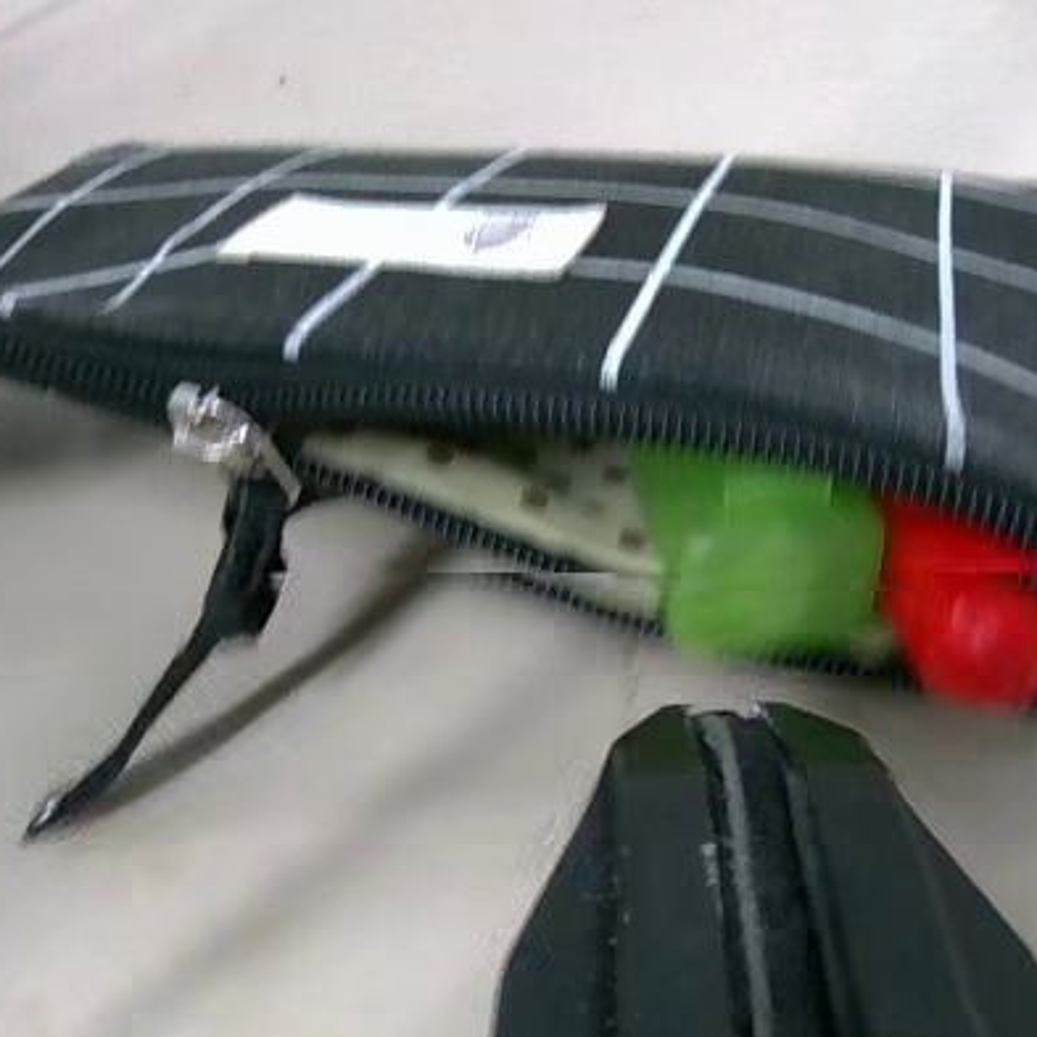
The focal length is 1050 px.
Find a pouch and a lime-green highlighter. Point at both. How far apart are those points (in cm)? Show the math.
Pouch: pixel (436, 336), depth ~ 12.8 cm
Lime-green highlighter: pixel (771, 547), depth ~ 12.0 cm
Difference in the image plane ~ 4.8 cm
Depth difference = 12.8 - 12.0 = 0.8 cm
Straight-line distance = sqrt(difference in the image plane**2 + depth difference**2) = sqrt(4.8**2 + 0.8**2) = 4.9 cm
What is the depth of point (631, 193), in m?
0.16
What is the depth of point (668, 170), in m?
0.17
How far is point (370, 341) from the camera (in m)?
0.13
